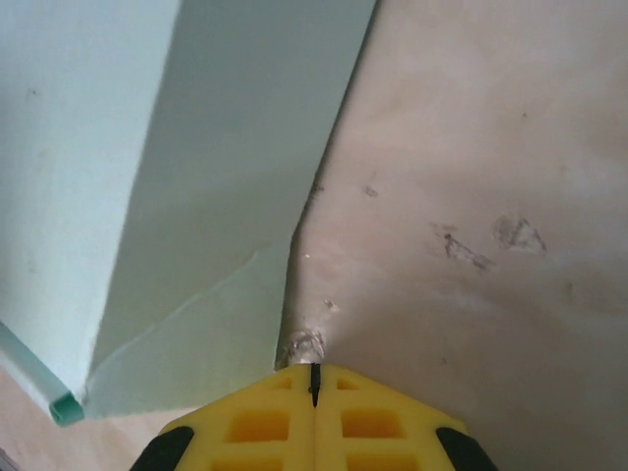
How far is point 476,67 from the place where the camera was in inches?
2.95

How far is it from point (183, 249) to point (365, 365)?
48 mm

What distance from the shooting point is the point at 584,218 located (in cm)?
6.8

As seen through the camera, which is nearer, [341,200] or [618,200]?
[618,200]

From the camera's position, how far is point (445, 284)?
0.261 ft

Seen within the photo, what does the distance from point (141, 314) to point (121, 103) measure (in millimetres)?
38

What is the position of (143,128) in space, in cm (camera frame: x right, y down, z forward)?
(-2.7, -1.8, 6.2)

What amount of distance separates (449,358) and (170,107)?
0.071 m

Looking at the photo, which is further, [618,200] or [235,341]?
[235,341]

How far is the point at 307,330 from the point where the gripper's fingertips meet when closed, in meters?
0.013

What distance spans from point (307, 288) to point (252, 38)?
55 mm

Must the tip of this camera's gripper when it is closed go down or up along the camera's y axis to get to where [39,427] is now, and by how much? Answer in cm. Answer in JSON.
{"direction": "down", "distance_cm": 4.1}

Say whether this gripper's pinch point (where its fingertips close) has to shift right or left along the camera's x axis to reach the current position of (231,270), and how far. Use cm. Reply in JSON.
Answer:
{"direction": "left", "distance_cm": 1.9}

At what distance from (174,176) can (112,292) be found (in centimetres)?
2.3

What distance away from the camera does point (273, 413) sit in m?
0.070

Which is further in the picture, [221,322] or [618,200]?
[221,322]

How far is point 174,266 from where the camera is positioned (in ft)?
0.244

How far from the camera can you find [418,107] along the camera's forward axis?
0.264 ft

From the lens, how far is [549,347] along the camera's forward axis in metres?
0.072

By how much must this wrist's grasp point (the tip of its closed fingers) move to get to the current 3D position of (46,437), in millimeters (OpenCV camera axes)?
(-107, 43, 58)

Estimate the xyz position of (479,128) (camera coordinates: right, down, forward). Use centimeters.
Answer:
(3.2, -2.2, 7.5)

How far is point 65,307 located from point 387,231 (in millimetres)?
66

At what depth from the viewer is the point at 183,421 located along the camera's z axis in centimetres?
6.5

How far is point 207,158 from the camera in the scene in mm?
70

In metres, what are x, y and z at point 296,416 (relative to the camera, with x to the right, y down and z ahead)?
(-0.003, 0.031, 0.067)
